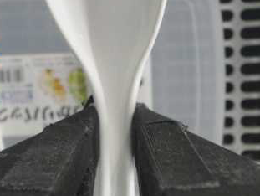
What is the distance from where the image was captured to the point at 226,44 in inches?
16.57

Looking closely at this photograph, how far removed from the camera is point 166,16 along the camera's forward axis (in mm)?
342

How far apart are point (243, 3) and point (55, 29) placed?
0.160 meters

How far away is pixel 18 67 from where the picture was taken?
34.1 cm

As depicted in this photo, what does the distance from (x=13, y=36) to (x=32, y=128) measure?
0.061m

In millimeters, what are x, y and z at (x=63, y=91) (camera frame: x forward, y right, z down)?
(344, -43, -4)

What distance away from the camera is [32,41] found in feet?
1.113

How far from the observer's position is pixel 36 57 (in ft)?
1.117

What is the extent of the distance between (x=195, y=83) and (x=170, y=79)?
16mm

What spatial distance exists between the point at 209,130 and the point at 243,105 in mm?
97

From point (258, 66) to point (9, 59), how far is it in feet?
0.666

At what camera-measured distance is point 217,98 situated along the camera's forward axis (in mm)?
349

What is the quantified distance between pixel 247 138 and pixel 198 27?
0.444 ft

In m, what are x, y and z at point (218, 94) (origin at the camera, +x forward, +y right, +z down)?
(0.349, 0.058, -0.002)

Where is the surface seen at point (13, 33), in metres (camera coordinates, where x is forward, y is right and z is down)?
(0.339, -0.074, -0.041)

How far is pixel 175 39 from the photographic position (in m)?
0.344

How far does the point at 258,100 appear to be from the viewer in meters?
0.436

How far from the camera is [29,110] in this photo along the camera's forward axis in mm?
345
